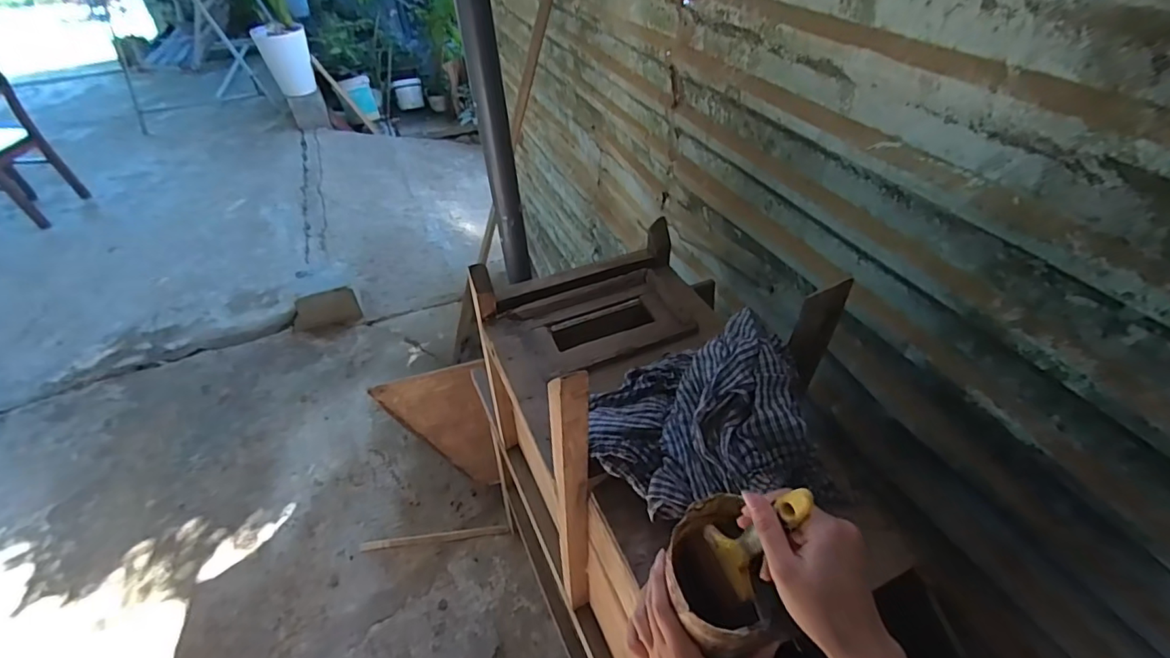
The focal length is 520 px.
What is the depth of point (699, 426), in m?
0.553
